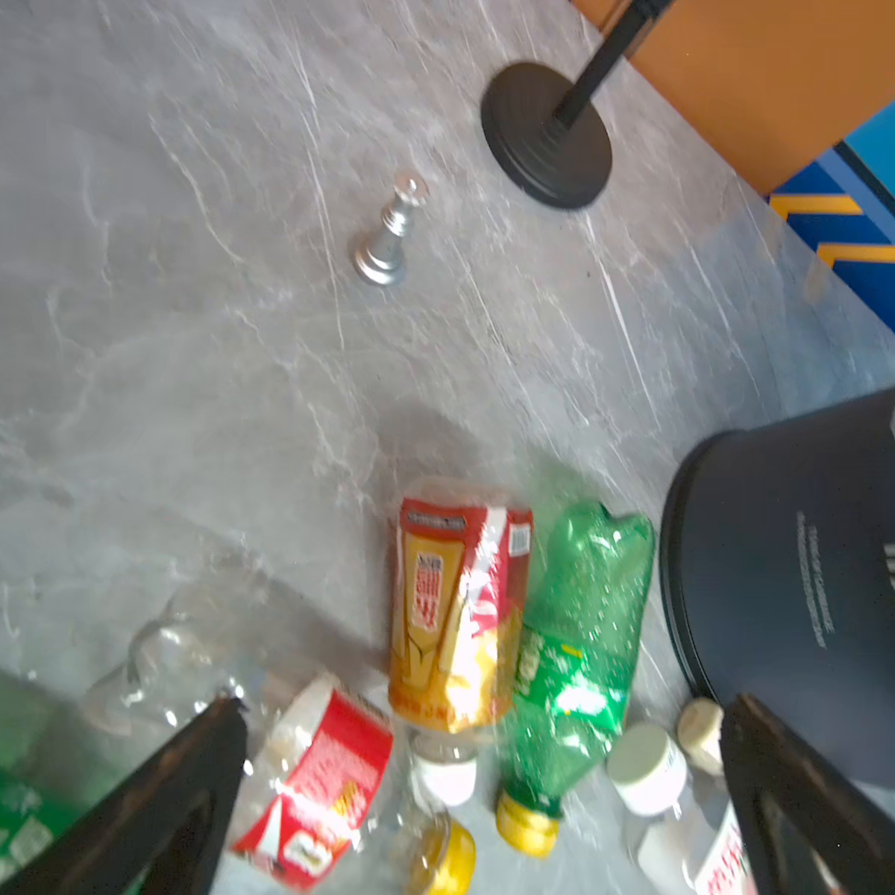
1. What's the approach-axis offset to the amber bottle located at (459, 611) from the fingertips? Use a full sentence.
The approach-axis offset between the TCP and the amber bottle located at (459, 611) is 10.0 centimeters.
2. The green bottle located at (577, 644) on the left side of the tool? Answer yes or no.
no
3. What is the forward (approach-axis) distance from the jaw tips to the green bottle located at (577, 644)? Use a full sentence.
The along-axis distance from the fingertips to the green bottle located at (577, 644) works out to 11.3 centimeters.
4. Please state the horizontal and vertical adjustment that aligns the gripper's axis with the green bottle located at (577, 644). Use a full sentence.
Aligning the claw with the green bottle located at (577, 644) in the tool frame takes 4.6 centimeters right and 10.4 centimeters down.
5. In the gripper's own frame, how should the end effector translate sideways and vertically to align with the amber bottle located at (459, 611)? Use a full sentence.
The sideways and vertical offset from the gripper's axis to the amber bottle located at (459, 611) is 1.0 centimeters left and 7.0 centimeters down.
